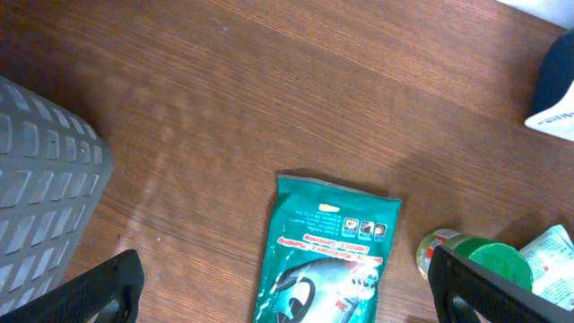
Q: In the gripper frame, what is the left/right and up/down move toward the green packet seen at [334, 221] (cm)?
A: 5.0 to the right, then 12.2 down
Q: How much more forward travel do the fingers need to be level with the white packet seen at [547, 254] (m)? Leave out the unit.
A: 0.169
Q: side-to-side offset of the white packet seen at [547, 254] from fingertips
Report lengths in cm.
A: 28.5 to the right
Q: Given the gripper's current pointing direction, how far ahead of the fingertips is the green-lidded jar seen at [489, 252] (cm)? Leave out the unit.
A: 12.4
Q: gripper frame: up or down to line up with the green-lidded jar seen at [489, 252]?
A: down
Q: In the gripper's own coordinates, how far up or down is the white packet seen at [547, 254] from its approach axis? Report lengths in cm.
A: 15.8 down
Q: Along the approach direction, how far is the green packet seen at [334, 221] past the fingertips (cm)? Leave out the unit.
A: 18.2
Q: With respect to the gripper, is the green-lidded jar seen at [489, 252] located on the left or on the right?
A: right
